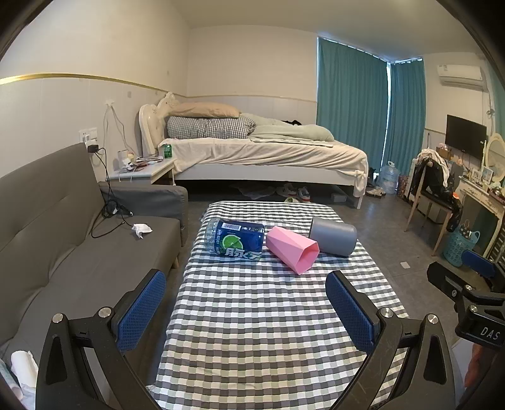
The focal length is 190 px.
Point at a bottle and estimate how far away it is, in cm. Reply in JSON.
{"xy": [227, 238], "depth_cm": 35.3}
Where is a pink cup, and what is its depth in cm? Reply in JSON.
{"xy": [295, 249], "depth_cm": 32.6}
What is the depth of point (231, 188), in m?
2.087
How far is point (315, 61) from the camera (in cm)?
232.4
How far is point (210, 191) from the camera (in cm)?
199.1
